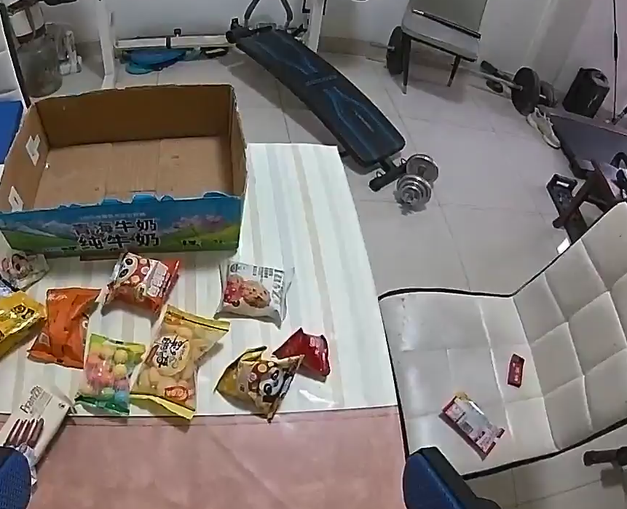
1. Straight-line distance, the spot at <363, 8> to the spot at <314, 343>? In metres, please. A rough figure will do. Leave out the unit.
2.00
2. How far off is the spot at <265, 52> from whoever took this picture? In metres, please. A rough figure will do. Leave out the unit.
1.73
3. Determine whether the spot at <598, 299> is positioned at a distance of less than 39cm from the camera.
No
